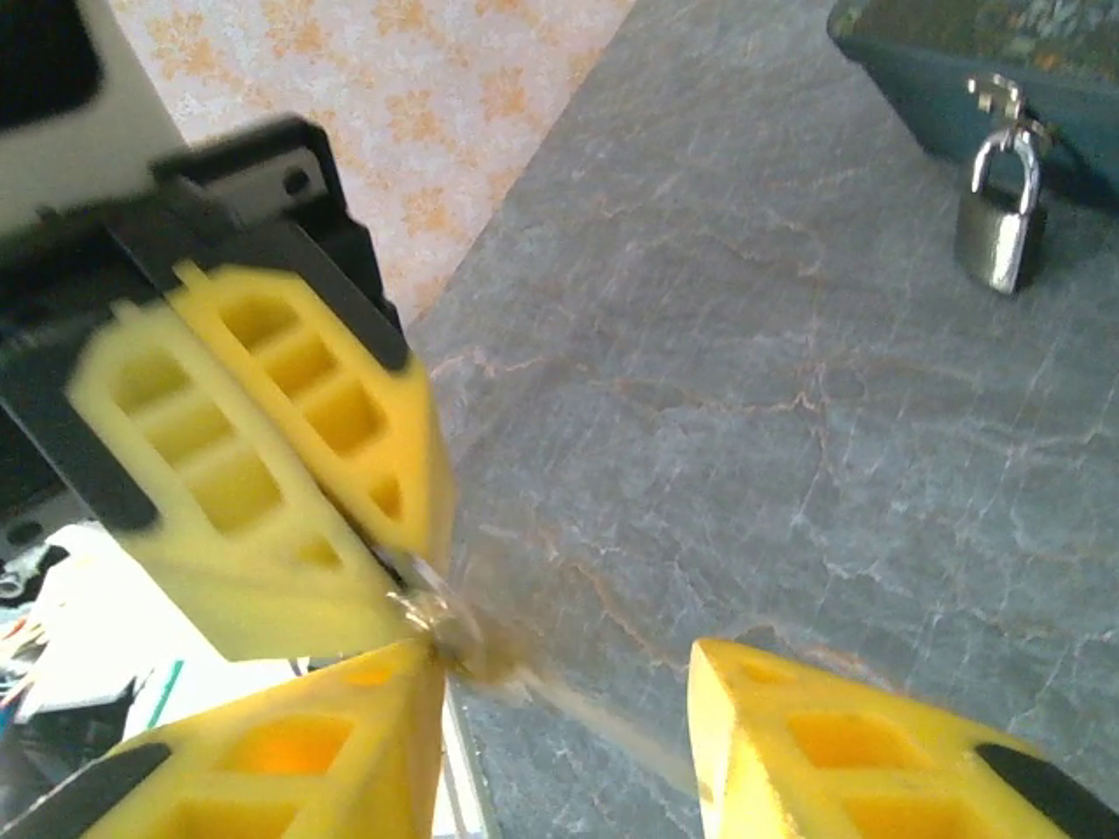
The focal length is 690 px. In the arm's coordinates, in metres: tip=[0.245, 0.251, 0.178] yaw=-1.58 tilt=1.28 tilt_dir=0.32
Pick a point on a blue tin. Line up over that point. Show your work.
Blue tin: pixel (997, 53)
Where the gripper would land: (1017, 812)
Gap right in the picture: about 0.091 m (measured parallel to the ground, though from here the point appears left of the landing spot)
Gap up in the picture: about 0.170 m
Picture right, in the arm's axes = (cos(yaw), sin(yaw)) = (cos(-1.58), sin(-1.58)) = (-0.009, -1.000)
Picture up, in the arm's axes = (-sin(yaw), cos(yaw)) = (1.000, -0.009)
Move = gap right * picture right + gap up * picture up = 0.091 * (-0.009, -1.000) + 0.170 * (1.000, -0.009) = (0.169, -0.093) m
New position = tip + move = (0.245, 0.251) + (0.169, -0.093) = (0.414, 0.158) m
Distance to move = sqrt(0.169^2 + (-0.093)^2) = 0.193 m
Lined up before the move (within 0.02 m)? 0.193 >= 0.02, so no
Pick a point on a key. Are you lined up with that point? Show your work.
Key: pixel (429, 612)
Where the gripper would land: (1017, 812)
Gap right in the picture: about -0.010 m
Gap up in the picture: about 0.007 m
Picture right, in the arm's axes = (cos(yaw), sin(yaw)) = (cos(-1.58), sin(-1.58)) = (-0.009, -1.000)
Picture up, in the arm's axes = (-sin(yaw), cos(yaw)) = (1.000, -0.009)
Move = gap right * picture right + gap up * picture up = -0.010 * (-0.009, -1.000) + 0.007 * (1.000, -0.009) = (0.007, 0.010) m
New position = tip + move = (0.245, 0.251) + (0.007, 0.010) = (0.252, 0.261) m
Distance to move = sqrt(0.007^2 + 0.010^2) = 0.012 m
Lined up (within 0.02 m)? 0.012 < 0.02, so yes
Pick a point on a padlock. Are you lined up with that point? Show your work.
Padlock: pixel (1000, 217)
Where the gripper would land: (1017, 812)
Gap right in the picture: about 0.071 m (measured parallel to the ground, though from here the point appears left of the landing spot)
Gap up in the picture: about 0.161 m
Picture right, in the arm's axes = (cos(yaw), sin(yaw)) = (cos(-1.58), sin(-1.58)) = (-0.009, -1.000)
Picture up, in the arm's axes = (-sin(yaw), cos(yaw)) = (1.000, -0.009)
Move = gap right * picture right + gap up * picture up = 0.071 * (-0.009, -1.000) + 0.161 * (1.000, -0.009) = (0.160, -0.072) m
New position = tip + move = (0.245, 0.251) + (0.160, -0.072) = (0.405, 0.179) m
Distance to move = sqrt(0.160^2 + (-0.072)^2) = 0.175 m
Lined up (within 0.02 m)? 0.175 >= 0.02, so no
